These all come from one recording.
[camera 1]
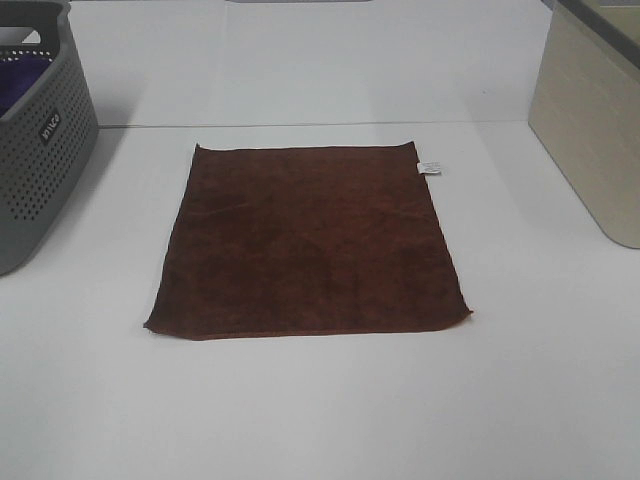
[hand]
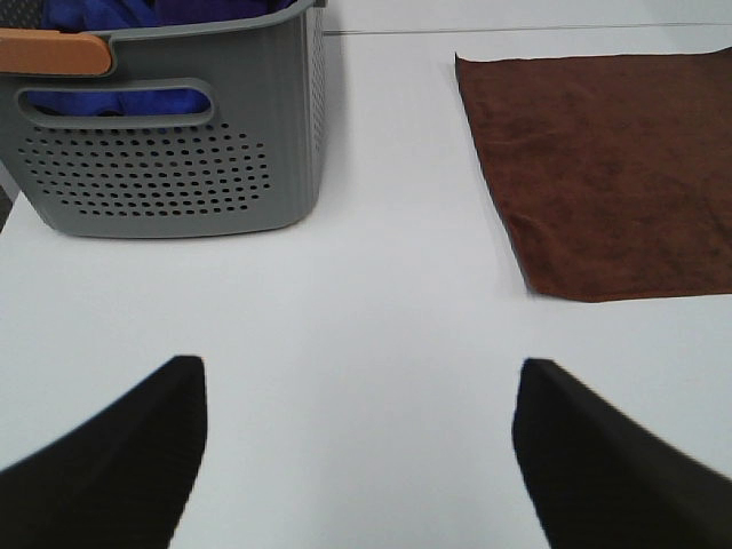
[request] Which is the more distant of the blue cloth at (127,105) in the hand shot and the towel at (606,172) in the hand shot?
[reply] The towel.
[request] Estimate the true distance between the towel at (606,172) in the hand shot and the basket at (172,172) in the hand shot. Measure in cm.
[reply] Approximately 38.6 cm.
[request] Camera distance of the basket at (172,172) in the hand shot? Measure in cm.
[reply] Approximately 40.8 cm.
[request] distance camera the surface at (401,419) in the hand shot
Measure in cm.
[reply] Approximately 37.5 cm.
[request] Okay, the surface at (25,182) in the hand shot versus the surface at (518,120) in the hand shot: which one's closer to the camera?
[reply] The surface at (25,182) in the hand shot.
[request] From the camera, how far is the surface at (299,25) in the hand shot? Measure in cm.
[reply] Approximately 35.5 cm.
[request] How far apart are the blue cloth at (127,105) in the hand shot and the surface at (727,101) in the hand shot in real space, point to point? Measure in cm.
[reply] Approximately 59.4 cm.
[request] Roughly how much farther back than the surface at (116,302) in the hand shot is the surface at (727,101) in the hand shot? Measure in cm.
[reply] Approximately 17.3 cm.
